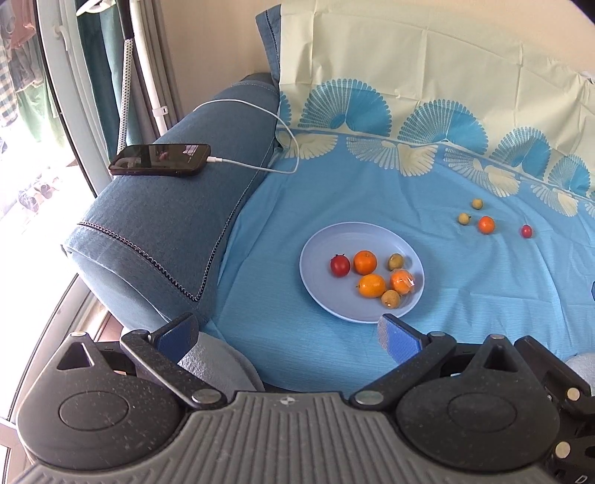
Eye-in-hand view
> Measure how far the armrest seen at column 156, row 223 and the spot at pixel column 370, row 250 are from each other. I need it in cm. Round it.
33 cm
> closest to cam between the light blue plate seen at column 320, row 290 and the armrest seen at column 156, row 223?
the armrest
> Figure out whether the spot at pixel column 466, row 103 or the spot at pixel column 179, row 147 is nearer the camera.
the spot at pixel column 179, row 147
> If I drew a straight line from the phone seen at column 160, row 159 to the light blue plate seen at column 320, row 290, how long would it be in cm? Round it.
31 cm
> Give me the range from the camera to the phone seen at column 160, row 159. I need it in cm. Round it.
37 cm
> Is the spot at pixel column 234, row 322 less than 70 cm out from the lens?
yes
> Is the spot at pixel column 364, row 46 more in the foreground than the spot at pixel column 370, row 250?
no
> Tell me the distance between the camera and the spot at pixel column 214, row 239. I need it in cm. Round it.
42 cm
